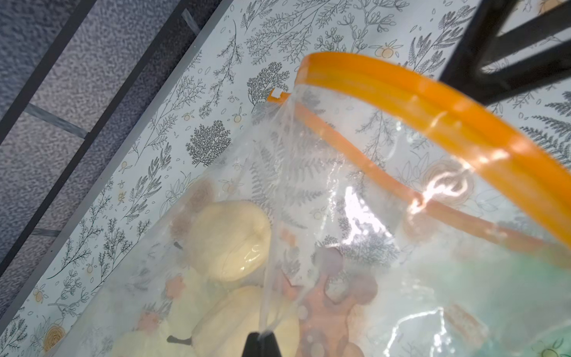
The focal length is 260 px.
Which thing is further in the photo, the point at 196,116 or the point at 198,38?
the point at 198,38

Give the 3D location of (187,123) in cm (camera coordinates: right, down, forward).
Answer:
(-12.8, -6.6, 33.1)

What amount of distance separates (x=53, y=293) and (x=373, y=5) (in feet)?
1.72

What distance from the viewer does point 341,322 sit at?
246 mm

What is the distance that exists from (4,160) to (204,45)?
272mm

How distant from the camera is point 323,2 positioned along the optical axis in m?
0.33

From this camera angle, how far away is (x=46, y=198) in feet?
1.06

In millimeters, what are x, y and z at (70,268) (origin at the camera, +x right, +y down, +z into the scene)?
(-292, 114, 317)

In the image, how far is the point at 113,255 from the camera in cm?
30.8

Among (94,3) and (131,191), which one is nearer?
(94,3)

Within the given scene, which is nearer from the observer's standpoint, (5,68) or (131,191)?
(5,68)

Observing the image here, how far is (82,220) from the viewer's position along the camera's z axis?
0.33 meters

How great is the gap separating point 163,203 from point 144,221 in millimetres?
34

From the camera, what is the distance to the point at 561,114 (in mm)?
249

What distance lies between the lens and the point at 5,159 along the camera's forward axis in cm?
26.6

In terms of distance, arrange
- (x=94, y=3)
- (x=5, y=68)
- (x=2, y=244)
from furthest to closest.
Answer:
(x=2, y=244) > (x=94, y=3) > (x=5, y=68)

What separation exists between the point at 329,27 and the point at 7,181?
1.366ft

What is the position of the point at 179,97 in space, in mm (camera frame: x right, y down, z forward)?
(-143, -101, 343)

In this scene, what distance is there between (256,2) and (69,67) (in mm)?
239

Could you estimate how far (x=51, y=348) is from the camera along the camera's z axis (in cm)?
29.1

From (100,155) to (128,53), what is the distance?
14.2 centimetres

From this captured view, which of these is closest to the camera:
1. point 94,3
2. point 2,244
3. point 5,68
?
point 5,68

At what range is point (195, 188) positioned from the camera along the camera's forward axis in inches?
11.84
